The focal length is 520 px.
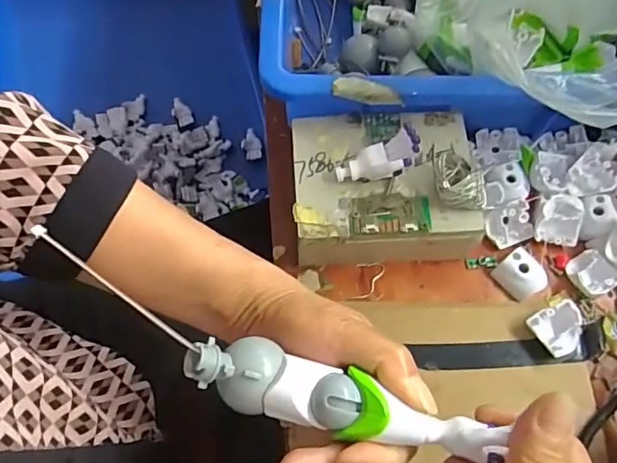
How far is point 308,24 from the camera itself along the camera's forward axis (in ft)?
1.537

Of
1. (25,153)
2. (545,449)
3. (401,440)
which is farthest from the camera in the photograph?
(25,153)

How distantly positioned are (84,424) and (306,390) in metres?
0.139

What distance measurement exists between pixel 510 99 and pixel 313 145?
0.446 feet

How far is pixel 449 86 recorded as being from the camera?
1.122 ft

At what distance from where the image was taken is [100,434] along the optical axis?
30.5 centimetres

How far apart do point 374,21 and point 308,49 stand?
6.0cm

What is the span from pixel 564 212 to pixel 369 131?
15.0cm

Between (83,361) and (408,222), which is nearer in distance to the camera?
(408,222)

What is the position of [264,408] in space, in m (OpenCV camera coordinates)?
(-0.021, 0.082, 0.243)

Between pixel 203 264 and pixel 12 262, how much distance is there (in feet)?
0.352

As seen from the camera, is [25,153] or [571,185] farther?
[571,185]

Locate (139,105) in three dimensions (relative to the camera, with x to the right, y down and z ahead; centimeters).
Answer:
(-25.5, -19.1, 78.7)

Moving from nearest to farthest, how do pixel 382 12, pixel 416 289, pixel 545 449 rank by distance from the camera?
pixel 545 449
pixel 416 289
pixel 382 12

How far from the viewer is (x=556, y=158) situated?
388 millimetres

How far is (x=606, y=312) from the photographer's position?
1.183ft

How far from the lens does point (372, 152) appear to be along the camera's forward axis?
340mm

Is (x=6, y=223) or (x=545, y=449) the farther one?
(x=6, y=223)

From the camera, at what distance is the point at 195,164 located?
2.435 ft

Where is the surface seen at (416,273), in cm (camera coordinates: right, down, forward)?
(7.8, 3.0, 37.6)

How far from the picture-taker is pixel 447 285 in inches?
14.60

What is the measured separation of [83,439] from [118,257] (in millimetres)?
103

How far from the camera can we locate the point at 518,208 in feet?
1.222
